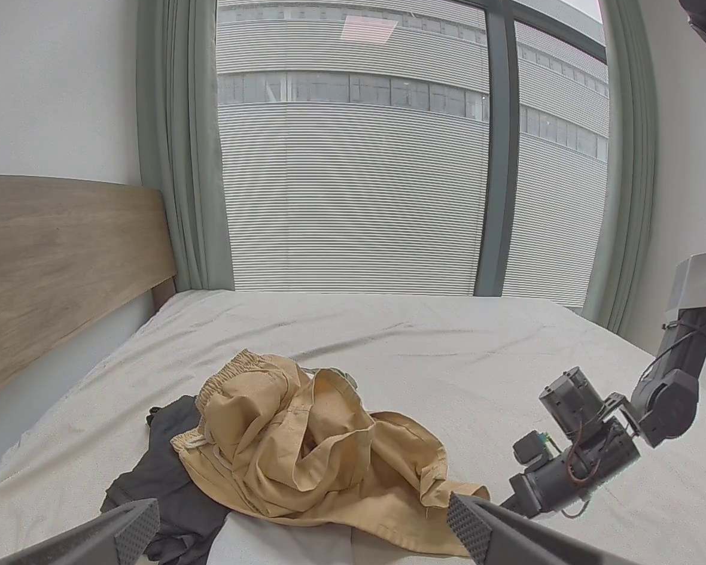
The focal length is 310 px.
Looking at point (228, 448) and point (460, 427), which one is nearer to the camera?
point (228, 448)

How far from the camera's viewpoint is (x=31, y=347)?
40.7 cm

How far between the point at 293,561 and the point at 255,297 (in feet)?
3.57

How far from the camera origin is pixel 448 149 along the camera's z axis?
5.178 ft

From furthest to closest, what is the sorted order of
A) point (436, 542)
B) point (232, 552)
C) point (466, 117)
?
point (466, 117)
point (436, 542)
point (232, 552)

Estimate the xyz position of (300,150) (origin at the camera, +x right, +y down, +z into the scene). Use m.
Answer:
(-0.230, -0.631, 1.439)

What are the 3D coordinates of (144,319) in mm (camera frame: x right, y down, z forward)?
(-853, 123, 1093)

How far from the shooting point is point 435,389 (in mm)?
649

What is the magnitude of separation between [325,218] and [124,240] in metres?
0.91

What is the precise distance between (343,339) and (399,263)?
0.84 m

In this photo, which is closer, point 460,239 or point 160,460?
point 160,460

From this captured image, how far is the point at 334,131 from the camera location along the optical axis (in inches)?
57.26

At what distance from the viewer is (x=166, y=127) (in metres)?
1.13

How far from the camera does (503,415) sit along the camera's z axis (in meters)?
0.57

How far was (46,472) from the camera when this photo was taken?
260mm

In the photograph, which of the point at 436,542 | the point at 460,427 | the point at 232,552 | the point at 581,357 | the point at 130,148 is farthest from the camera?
the point at 130,148

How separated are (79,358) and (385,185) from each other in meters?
1.45

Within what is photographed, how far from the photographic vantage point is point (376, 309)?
1208 millimetres

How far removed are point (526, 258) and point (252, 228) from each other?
1.46 metres

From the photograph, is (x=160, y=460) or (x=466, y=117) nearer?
(x=160, y=460)

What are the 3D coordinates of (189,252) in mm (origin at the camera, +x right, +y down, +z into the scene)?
(-711, -156, 1263)

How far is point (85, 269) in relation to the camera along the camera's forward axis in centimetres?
63.6

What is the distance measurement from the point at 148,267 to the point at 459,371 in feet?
3.60
